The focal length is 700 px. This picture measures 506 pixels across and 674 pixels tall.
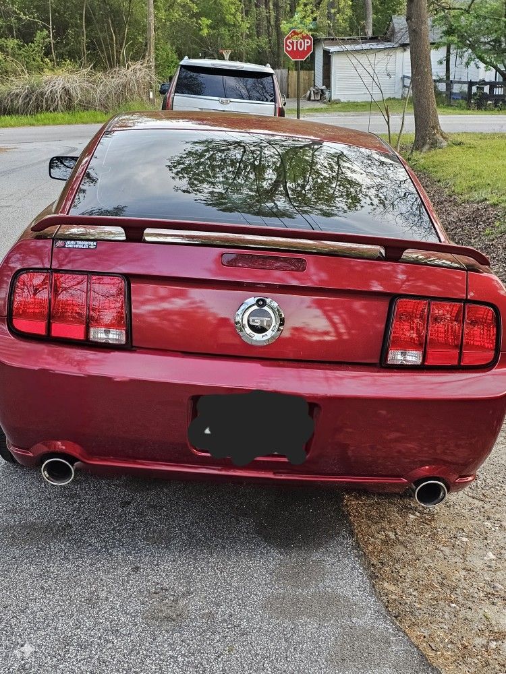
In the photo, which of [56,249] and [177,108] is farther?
[177,108]

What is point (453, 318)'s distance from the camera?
95.0 inches

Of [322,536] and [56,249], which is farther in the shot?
[322,536]

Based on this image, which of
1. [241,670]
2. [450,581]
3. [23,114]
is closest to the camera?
[241,670]

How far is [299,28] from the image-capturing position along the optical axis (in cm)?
1235

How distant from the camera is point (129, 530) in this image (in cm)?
282

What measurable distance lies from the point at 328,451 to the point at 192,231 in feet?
2.91

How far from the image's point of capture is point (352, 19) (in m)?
57.3

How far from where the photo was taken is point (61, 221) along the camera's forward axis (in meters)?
2.42

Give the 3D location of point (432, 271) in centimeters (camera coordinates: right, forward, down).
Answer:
(62, 241, -22)

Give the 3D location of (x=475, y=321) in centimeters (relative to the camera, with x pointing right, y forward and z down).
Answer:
(77, 244, -5)

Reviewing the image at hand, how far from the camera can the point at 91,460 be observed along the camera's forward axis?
2.48 m

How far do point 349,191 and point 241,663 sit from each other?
6.36 ft

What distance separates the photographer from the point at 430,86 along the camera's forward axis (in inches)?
567

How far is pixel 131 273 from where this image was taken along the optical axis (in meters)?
2.31

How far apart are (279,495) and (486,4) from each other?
38.8 metres

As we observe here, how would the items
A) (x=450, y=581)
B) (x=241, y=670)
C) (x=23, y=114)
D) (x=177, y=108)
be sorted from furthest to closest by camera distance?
(x=23, y=114), (x=177, y=108), (x=450, y=581), (x=241, y=670)

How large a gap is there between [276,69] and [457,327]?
173ft

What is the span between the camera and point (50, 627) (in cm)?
226

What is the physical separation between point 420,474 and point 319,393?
1.71 ft

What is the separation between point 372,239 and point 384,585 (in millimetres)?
1248

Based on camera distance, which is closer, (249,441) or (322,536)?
(249,441)

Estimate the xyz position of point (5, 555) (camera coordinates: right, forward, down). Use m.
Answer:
(-0.92, 2.61, 0.81)
